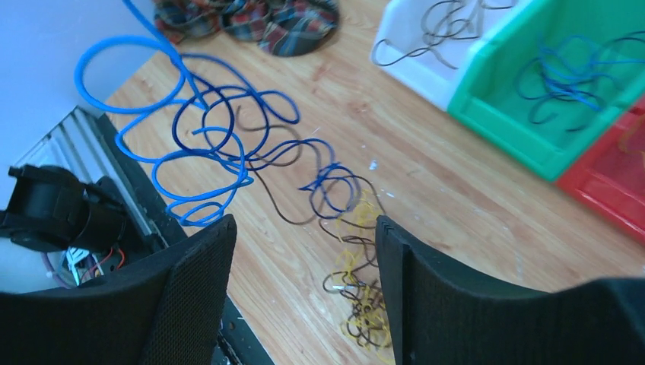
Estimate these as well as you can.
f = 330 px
**how far is the spot at pixel 337,110 from the spot at pixel 481,209 in real life
Answer in metres.**
Approximately 0.210 meters

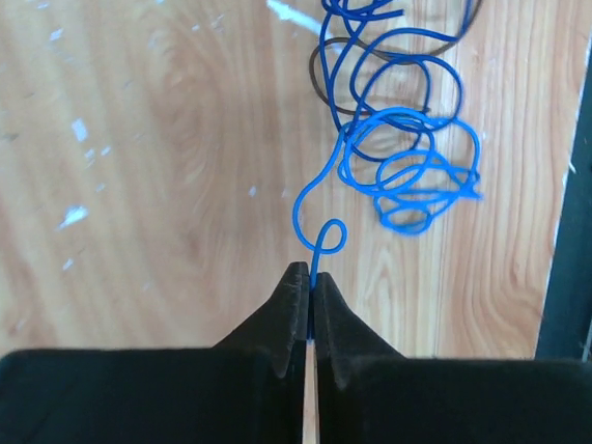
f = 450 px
**how far is the spot at pixel 330,23 from the spot at pixel 550,242 in real life
Answer in metres.**
Approximately 0.140 meters

